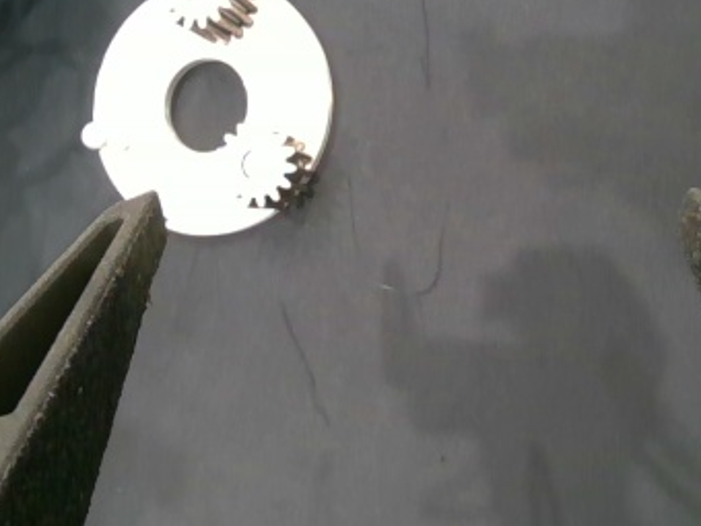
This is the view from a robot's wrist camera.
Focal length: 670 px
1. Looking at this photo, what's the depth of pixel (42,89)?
15.4 inches.
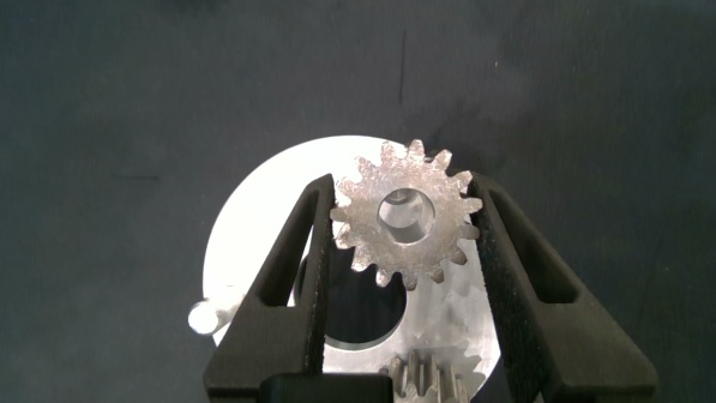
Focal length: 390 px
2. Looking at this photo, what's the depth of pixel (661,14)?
5.8 inches.
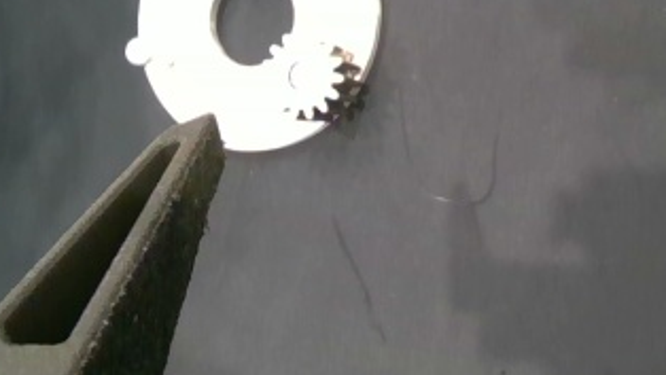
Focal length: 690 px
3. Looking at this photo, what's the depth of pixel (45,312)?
3.6 inches.
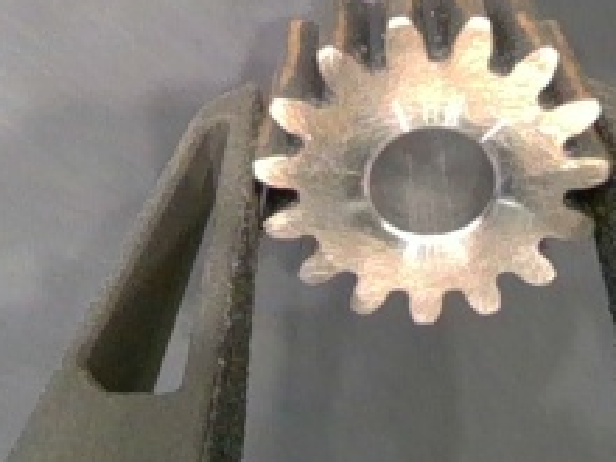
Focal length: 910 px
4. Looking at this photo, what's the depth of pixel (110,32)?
7.2 inches.
